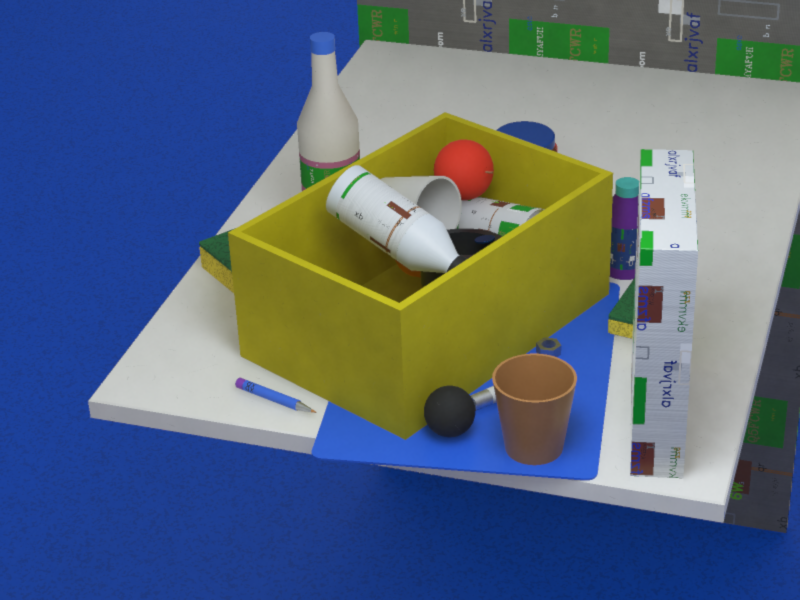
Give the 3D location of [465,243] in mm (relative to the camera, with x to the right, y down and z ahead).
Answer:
(78, -67, 2107)

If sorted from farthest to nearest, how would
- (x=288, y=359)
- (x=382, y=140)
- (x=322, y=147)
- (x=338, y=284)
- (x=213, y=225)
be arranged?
(x=213, y=225) → (x=382, y=140) → (x=322, y=147) → (x=288, y=359) → (x=338, y=284)

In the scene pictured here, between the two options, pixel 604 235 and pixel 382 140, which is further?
pixel 382 140

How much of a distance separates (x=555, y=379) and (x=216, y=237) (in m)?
0.555

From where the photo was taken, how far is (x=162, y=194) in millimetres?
4229

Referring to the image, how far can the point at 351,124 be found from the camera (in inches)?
85.74

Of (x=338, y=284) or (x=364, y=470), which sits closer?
(x=338, y=284)

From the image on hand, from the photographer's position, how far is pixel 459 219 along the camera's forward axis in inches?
84.34

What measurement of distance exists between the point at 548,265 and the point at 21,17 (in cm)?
343.7

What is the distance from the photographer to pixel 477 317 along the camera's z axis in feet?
6.476

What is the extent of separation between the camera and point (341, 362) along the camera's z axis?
77.39 inches

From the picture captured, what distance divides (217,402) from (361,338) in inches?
8.25

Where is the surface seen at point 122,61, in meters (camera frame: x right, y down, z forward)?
(-0.762, -0.655, 4.869)

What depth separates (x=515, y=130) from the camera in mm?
2317

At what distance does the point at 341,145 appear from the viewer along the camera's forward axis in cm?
217.6

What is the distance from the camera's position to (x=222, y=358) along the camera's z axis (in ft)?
6.885

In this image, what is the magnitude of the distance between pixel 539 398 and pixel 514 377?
40 mm
